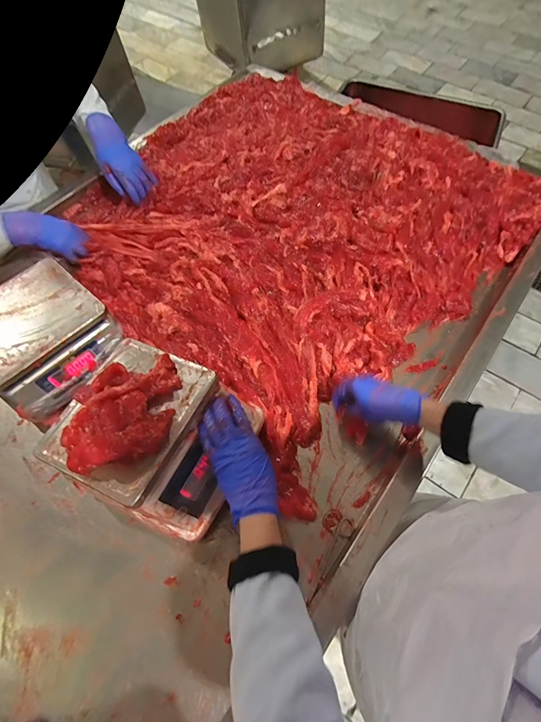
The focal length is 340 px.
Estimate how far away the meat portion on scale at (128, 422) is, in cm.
45.1
